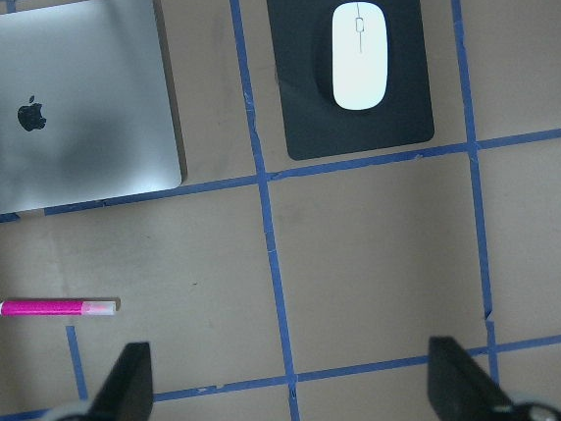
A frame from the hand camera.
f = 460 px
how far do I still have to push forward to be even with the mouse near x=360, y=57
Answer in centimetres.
33.2cm ahead.

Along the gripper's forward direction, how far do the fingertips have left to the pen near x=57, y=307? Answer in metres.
0.339m or so.

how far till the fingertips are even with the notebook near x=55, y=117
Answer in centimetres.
34.3cm in the pointing direction.

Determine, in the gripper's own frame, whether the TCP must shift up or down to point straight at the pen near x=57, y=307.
For pointing at the pen near x=57, y=307, the required vertical shift in the gripper's frame is down.

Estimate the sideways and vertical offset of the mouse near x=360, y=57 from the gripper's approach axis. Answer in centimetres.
In the end effector's frame, pointing the fingers straight at the mouse near x=360, y=57 calls for a shift of 9.7cm to the right and 15.9cm up.

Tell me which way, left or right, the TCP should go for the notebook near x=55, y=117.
My answer: left.

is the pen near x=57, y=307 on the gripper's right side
no

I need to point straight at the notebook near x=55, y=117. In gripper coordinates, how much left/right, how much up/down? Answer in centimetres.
Move the gripper 22.9cm to the left and 9.8cm up.

